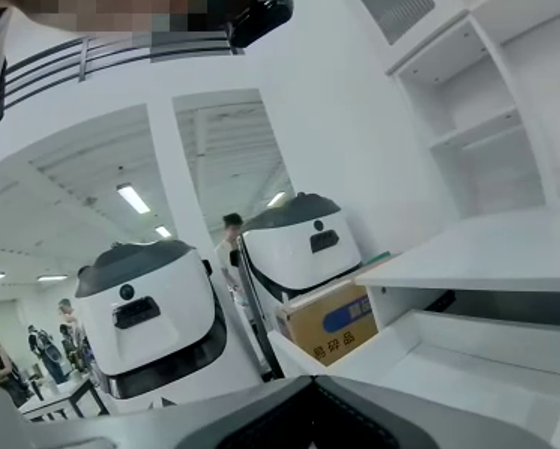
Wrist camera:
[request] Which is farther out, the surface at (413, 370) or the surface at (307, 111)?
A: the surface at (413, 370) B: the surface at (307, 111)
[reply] B
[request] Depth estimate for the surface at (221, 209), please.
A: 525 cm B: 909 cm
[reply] A
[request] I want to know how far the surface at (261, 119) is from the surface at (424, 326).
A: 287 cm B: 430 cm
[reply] A
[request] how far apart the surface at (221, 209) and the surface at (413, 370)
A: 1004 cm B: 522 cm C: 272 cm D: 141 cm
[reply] B
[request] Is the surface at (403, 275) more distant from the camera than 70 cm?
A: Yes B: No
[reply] B
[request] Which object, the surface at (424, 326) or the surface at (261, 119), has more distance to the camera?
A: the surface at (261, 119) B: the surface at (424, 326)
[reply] A
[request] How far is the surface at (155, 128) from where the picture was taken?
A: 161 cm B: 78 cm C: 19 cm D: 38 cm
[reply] A
